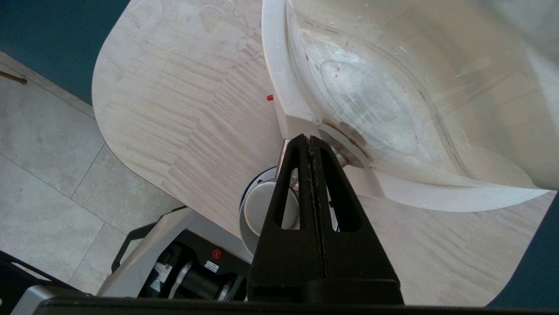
distance from camera to the spot at [122, 28]: 40.9 cm
Distance (the spot at [472, 273], the spot at [202, 124]): 41.1 cm
lens-to-spot at [472, 273] distance: 35.9 cm
depth of the spot at [67, 164]: 128.8 cm
the spot at [70, 264] depth estimate: 124.4 cm
the spot at [441, 289] depth value: 36.0 cm
